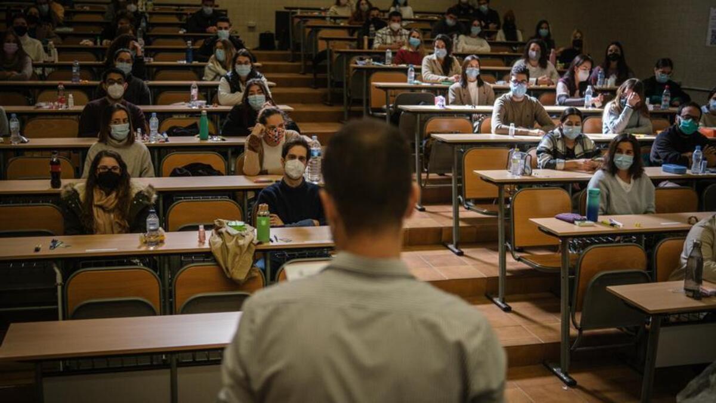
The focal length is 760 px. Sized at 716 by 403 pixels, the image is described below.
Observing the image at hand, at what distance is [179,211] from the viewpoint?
4.84 m

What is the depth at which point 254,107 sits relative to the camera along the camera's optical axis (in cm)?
689

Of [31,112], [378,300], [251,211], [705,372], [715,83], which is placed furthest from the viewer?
[715,83]

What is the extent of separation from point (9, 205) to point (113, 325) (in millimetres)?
2033

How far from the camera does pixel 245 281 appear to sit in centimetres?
391

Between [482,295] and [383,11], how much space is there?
10006mm

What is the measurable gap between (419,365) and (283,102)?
9.31 meters

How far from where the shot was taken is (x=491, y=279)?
5664 millimetres

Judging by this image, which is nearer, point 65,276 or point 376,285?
point 376,285

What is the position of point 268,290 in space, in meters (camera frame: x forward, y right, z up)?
(1.28, -0.15, -0.15)

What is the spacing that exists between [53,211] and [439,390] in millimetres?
4002

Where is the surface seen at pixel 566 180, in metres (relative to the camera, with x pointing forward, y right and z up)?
(5.68, 1.56, 0.16)

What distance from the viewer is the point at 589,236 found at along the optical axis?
4.62 m

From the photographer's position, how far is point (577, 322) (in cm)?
458

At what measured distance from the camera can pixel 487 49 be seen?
11289 mm

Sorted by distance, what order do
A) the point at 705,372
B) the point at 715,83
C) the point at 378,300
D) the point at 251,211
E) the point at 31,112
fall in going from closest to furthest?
the point at 378,300
the point at 705,372
the point at 251,211
the point at 31,112
the point at 715,83

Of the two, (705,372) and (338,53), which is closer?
(705,372)

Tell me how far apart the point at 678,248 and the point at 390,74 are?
5059 millimetres

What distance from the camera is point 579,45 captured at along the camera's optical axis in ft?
37.3

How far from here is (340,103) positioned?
10.4m

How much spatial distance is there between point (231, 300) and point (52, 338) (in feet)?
3.20

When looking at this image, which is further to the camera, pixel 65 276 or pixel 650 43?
pixel 650 43

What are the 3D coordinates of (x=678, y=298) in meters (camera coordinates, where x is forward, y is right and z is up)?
(3.86, 1.64, -0.49)
